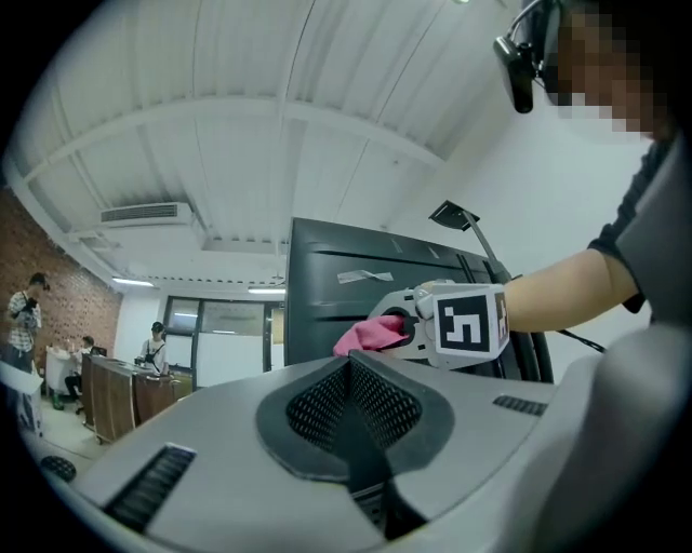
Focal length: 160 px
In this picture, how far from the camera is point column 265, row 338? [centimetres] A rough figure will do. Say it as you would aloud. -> three hundred twenty-three centimetres
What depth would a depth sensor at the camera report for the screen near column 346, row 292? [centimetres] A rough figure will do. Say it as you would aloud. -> thirty centimetres
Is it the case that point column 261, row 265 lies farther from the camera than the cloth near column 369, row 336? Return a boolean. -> true
